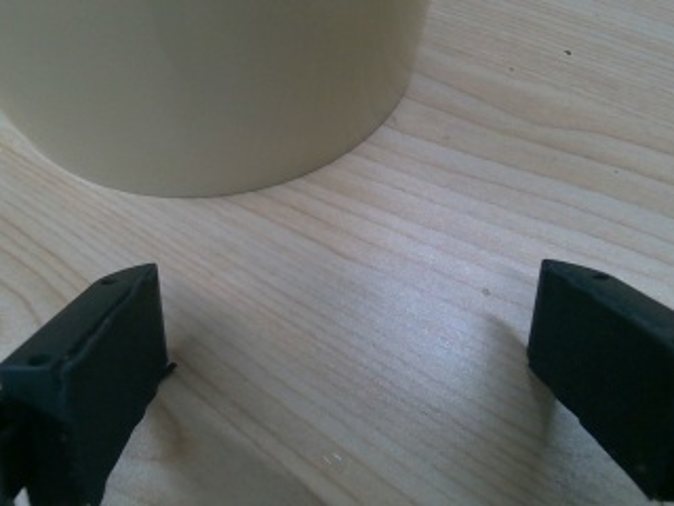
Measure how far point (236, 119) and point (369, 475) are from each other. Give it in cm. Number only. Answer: 7.9
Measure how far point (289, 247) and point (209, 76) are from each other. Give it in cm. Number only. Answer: 4.4
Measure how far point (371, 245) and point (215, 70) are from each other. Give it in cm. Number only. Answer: 5.5
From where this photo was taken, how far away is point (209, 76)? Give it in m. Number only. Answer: 0.088
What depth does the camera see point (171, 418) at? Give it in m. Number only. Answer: 0.093
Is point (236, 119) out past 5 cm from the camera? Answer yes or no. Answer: Yes
